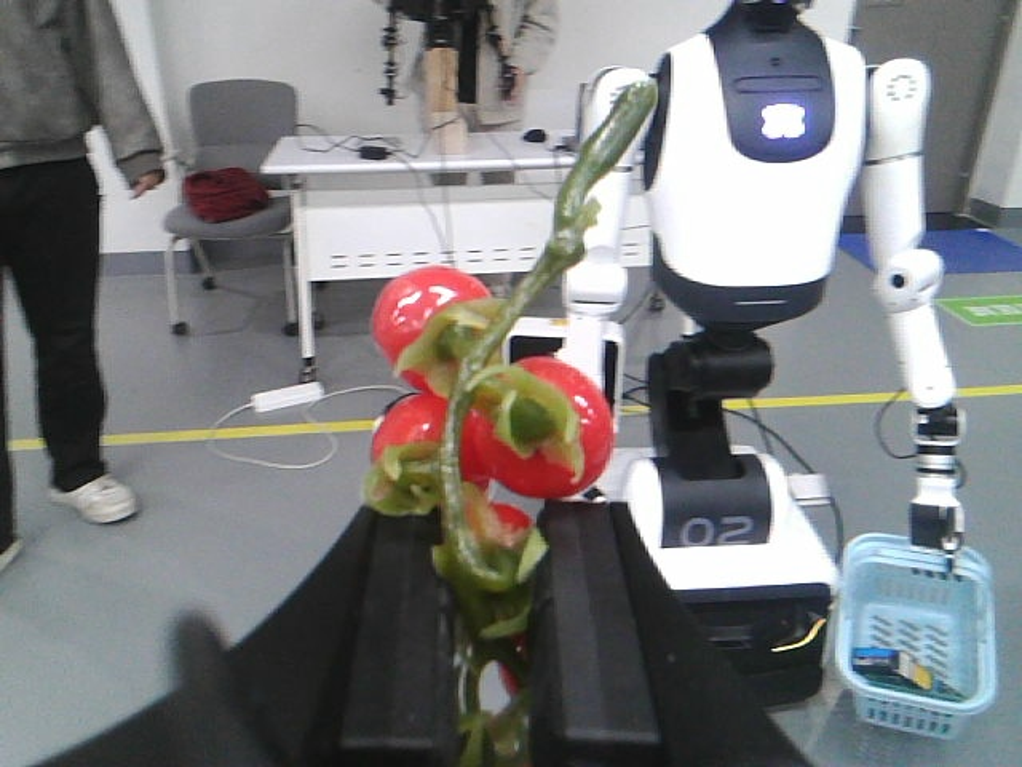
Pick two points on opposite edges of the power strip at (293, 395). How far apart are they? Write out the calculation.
Physical size ≈ 24.2 cm
Endpoints: (251, 404), (323, 390)
Size in pixels = √((323 − 251)² + (404 − 390)²) = 73 px
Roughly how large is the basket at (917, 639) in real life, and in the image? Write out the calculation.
Physical size ≈ 32.4 cm
Endpoints: (905, 730), (930, 549)
Size in pixels = √((930 − 905)² + (730 − 549)²) = 183 px
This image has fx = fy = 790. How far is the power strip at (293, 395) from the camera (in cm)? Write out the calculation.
Depth = focal length × physical size ÷ size in pixels = 790 × 24.2 ÷ 73 = 261.9 cm
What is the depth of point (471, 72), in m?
2.956
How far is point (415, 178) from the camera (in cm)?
283.6
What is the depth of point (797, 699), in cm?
156.3
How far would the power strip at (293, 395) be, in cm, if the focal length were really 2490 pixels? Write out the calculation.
Depth = focal length × physical size ÷ size in pixels = 2490 × 24.2 ÷ 73 = 825.5 cm
